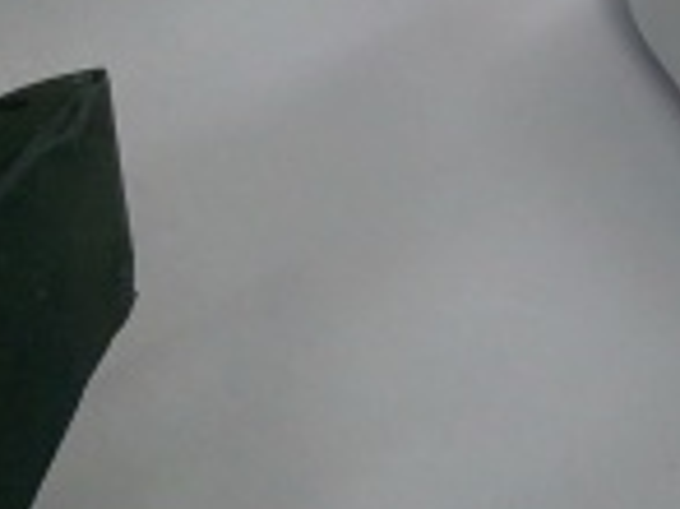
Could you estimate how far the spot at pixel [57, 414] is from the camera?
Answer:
9.2 centimeters
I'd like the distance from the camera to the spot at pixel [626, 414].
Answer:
17.3 centimeters
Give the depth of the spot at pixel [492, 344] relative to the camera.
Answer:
17.0 centimeters
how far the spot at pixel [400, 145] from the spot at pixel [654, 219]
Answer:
5.2 centimeters
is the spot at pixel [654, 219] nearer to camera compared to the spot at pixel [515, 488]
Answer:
no
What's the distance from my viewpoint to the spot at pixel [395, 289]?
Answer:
16.8 centimeters
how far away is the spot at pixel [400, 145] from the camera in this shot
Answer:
17.7 centimeters
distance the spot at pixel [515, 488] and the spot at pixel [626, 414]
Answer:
2.6 centimeters
